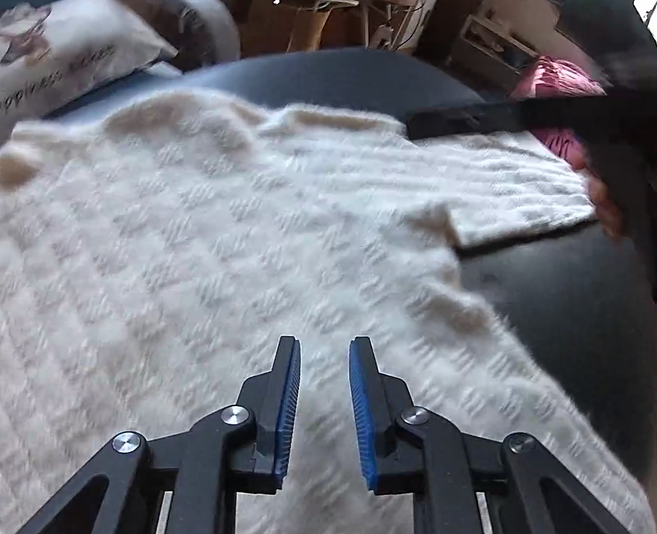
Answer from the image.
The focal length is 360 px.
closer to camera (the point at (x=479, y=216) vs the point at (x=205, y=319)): the point at (x=205, y=319)
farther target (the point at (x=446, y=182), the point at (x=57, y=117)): the point at (x=57, y=117)
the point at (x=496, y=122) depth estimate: 5.8 inches
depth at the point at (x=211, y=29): 17.9 inches
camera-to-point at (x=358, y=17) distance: 52.3 inches
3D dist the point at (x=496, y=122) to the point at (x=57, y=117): 25.4 inches
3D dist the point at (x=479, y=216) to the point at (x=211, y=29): 19.7 inches
